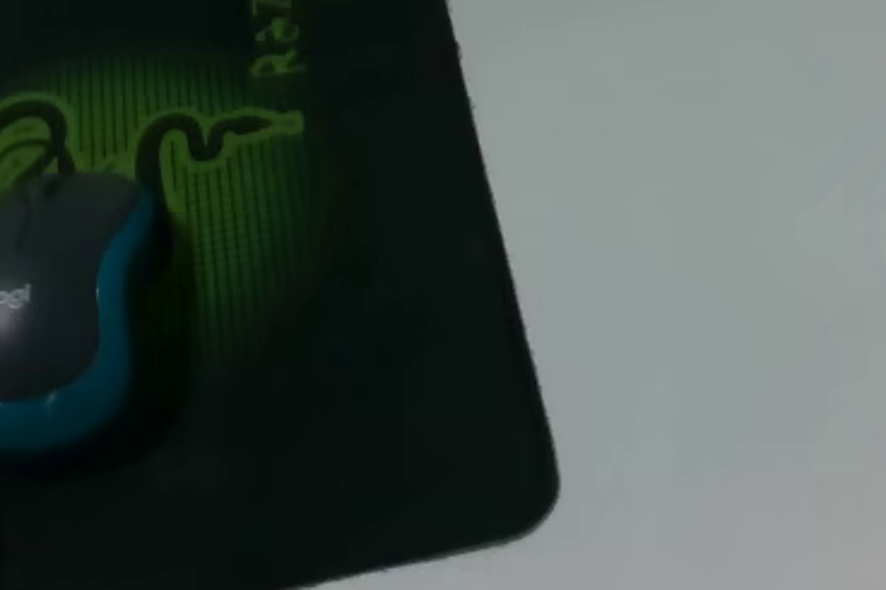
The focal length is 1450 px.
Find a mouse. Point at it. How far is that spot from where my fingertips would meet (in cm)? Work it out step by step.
Where the fingertips would meet: at (555, 555), depth ≈ 12.0 cm
Mouse: at (51, 263), depth ≈ 40.3 cm
Forward = object depth - fingertip depth = 40.3 - 12.0 = 28.3 cm
Right of the fingertips ≈ -12.8 cm
Down from the fingertips ≈ -0.9 cm
Straight-line distance = √(forward² + right² + down²) = √(28.3² + (-12.8)² + (-0.9)²) = 31.1 cm
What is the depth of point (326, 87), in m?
0.483
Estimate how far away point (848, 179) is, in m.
0.441
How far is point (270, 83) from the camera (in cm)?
48.6
